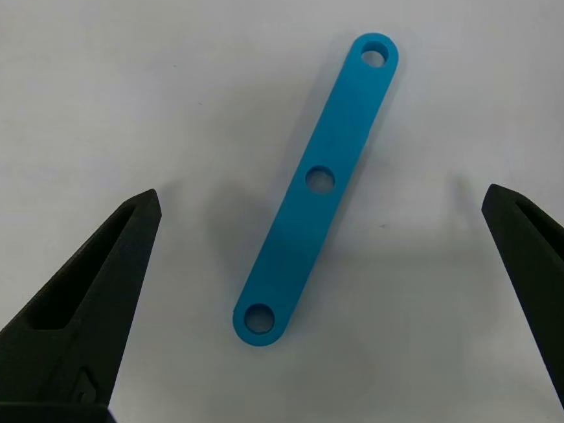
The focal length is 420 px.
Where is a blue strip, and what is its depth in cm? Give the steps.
Pixel: (296, 237)
Opposite edges: (248, 343), (385, 36)
Size in pixels = sqrt((385 - 248)^2 + (343 - 36)^2) = 336 px
True size ≈ 11.7 cm
Depth = focal length * true size / size in pixels = 420 * 11.7 / 336 = 14.6 cm
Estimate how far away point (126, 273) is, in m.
0.10
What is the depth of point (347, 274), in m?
0.15
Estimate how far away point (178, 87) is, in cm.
15.6
